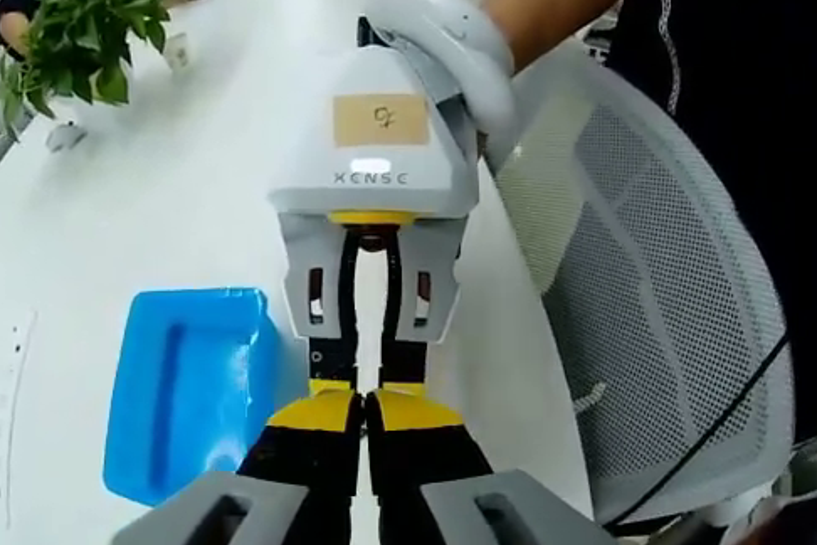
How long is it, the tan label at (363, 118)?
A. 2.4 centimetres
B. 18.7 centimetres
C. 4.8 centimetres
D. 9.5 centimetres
A. 2.4 centimetres
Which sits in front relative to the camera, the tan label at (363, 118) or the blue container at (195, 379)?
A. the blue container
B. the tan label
B. the tan label
